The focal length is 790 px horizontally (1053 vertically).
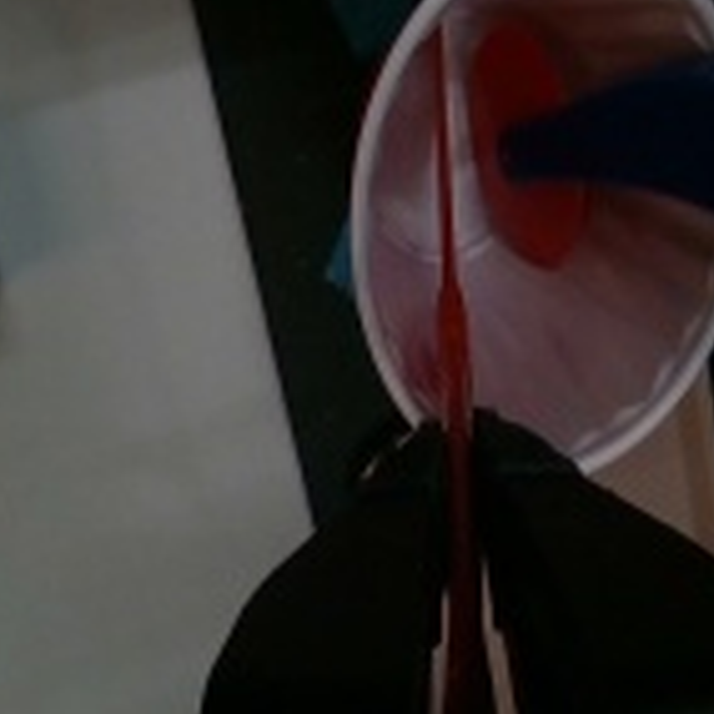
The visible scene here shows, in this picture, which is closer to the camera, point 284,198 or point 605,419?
point 605,419

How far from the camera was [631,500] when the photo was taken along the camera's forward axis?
1.106 ft

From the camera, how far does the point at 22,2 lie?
0.263 metres

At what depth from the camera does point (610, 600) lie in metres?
0.081

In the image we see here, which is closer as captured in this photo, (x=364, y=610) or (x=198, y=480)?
(x=364, y=610)

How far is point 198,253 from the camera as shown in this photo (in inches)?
11.40

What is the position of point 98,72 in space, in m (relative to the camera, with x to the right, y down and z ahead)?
(-0.087, -0.071, 0.271)

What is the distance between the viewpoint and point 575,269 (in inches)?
9.80

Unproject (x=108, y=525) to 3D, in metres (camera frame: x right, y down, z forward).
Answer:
(-0.095, 0.048, 0.308)

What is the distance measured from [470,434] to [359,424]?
18.6cm

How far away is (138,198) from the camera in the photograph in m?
0.282

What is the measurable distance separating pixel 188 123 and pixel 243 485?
10.5cm

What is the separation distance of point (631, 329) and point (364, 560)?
0.499 feet

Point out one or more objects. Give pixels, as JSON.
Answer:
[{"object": "red knife", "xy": [455, 399]}]

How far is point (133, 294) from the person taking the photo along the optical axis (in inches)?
11.39

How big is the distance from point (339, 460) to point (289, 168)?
0.290 feet

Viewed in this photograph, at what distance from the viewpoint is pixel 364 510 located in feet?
0.345

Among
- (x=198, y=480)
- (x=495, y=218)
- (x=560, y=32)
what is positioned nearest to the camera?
(x=560, y=32)
